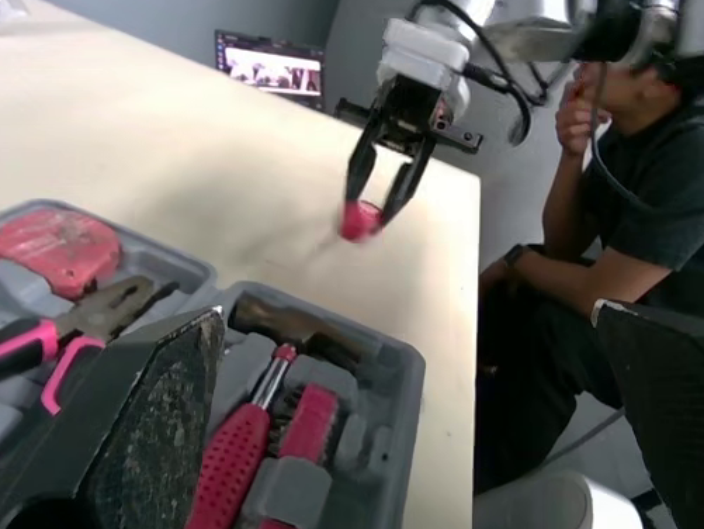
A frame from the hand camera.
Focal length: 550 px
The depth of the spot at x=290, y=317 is 30 cm.
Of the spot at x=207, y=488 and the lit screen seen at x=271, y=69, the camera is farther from the lit screen seen at x=271, y=69.
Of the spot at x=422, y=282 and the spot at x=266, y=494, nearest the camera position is the spot at x=266, y=494.
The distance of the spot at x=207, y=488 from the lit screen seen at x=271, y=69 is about 99 cm.
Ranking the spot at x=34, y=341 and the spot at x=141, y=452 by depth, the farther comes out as the spot at x=34, y=341.
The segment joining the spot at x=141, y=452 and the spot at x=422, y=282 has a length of 37 cm.
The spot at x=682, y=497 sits 8 cm from the camera.
